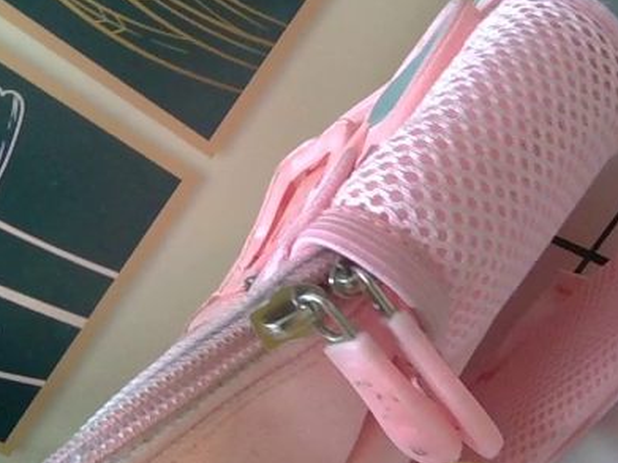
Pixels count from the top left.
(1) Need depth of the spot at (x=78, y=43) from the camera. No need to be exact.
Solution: 531 millimeters
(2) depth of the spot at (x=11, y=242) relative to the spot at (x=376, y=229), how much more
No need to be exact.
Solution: 416 millimeters
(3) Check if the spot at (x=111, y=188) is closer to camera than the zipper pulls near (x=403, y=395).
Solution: nope
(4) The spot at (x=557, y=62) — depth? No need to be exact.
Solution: 155 millimeters
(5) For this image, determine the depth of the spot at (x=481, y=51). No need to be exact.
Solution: 160 millimeters
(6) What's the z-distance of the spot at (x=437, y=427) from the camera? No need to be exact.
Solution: 133 millimeters
